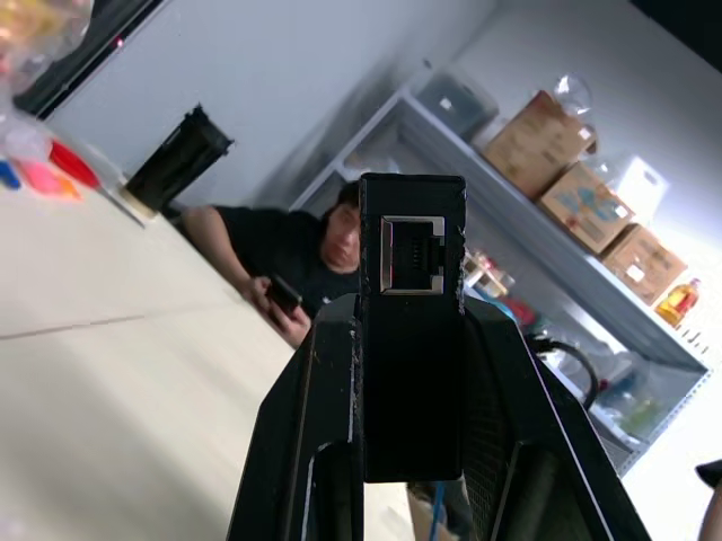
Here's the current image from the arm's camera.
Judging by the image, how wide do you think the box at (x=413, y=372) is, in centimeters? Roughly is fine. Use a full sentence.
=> The span of the box at (x=413, y=372) from edge to edge is 2 cm.
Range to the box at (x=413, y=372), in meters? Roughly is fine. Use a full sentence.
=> From the viewpoint of this photo, the box at (x=413, y=372) is 0.08 m away.
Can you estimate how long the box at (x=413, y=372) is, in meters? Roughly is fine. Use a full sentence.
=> The actual length of the box at (x=413, y=372) is close to 0.06 m.
